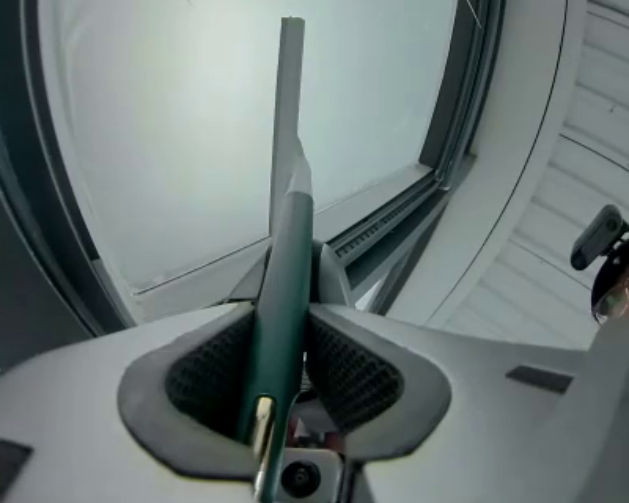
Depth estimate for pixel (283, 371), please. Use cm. 9.3 centimeters
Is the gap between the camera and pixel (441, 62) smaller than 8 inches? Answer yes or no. no
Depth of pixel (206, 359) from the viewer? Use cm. 7.6 centimeters
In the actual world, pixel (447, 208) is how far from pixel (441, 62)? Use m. 1.025 meters
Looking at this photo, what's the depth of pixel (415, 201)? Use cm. 53.5 centimeters
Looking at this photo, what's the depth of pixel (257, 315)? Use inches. 4.0 inches
